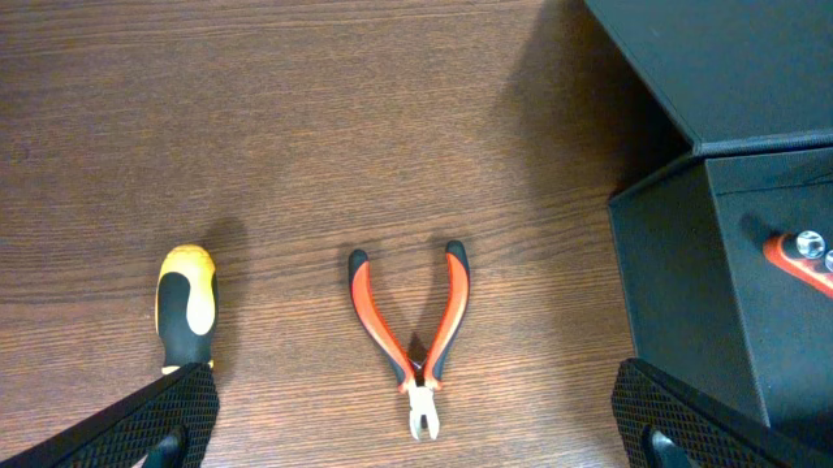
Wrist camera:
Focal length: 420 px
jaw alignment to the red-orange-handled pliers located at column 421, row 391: 0.1 inches to the right, then 4.1 inches down
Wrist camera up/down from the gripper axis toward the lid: up
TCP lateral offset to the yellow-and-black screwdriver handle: 4.6 inches to the left
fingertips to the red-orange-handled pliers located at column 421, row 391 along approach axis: 3.8 inches
